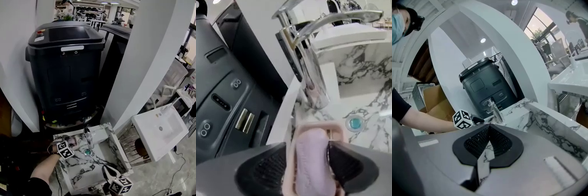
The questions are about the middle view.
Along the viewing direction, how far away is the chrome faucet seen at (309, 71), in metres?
0.128 m
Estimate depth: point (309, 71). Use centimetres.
12.9 cm
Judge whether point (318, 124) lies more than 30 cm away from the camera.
nope
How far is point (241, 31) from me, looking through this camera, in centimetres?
37.7 cm
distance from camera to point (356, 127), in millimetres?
213 mm
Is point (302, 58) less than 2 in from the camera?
nope
